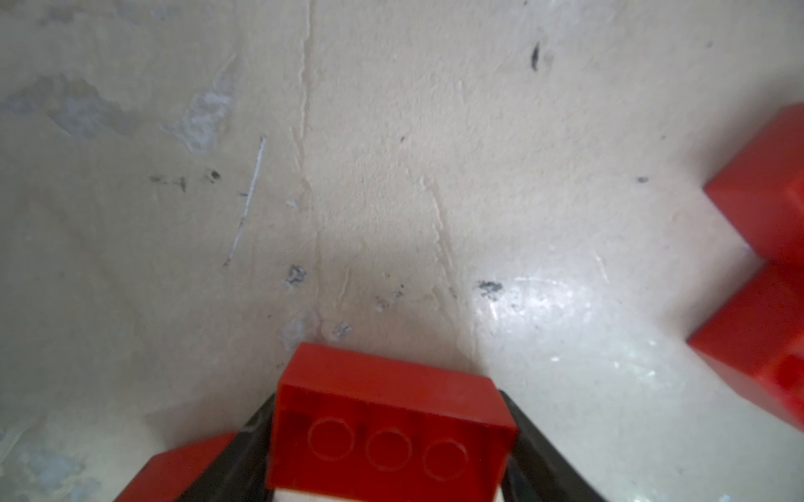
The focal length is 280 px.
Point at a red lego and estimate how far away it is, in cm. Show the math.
Position in the image: (386, 403)
Edge pixels: (274, 413), (511, 446)
Size in the image = sqrt((511 - 274)**2 + (446 - 413)**2) = 239 px
Real size ~ 6.6 cm
Distance = focal length * real size / size in the image = 280 * 6.6 / 239 = 7.7 cm
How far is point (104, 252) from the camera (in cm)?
9.1
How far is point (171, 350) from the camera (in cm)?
9.7
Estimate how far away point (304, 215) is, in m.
0.09
